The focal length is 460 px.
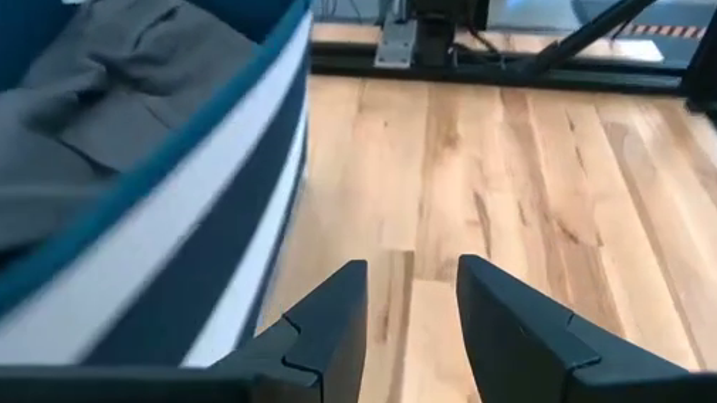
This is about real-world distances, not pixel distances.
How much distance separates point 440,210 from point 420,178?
0.056 meters

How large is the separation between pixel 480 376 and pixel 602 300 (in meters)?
0.360

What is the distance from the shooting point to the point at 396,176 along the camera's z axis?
0.521 metres

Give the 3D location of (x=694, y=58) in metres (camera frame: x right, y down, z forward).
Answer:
(0.454, -0.193, 0.599)

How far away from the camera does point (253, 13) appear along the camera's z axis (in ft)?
1.247

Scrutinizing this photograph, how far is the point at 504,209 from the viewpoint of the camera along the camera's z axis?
0.478 m

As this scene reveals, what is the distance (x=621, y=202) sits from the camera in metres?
0.479

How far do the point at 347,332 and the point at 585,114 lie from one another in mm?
626

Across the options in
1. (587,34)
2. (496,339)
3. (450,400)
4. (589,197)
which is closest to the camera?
(496,339)

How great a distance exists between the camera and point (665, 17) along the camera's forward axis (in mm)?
2698

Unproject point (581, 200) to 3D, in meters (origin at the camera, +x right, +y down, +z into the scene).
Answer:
(0.239, -0.001, 0.483)

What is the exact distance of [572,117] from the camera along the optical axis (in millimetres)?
599

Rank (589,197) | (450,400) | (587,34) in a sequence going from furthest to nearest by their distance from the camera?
(587,34), (589,197), (450,400)

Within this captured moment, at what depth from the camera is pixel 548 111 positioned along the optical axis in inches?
23.97

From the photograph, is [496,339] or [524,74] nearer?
[496,339]

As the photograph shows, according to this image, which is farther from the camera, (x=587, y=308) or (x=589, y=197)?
(x=589, y=197)

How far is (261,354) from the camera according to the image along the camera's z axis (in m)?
0.063

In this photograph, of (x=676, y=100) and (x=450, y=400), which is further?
(x=676, y=100)

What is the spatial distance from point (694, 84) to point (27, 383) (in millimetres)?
771

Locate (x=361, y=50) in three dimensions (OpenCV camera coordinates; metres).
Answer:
(0.005, -0.235, 0.715)

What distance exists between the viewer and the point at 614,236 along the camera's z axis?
44.4 cm

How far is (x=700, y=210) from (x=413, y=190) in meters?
0.301

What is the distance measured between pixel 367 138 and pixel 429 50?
182mm
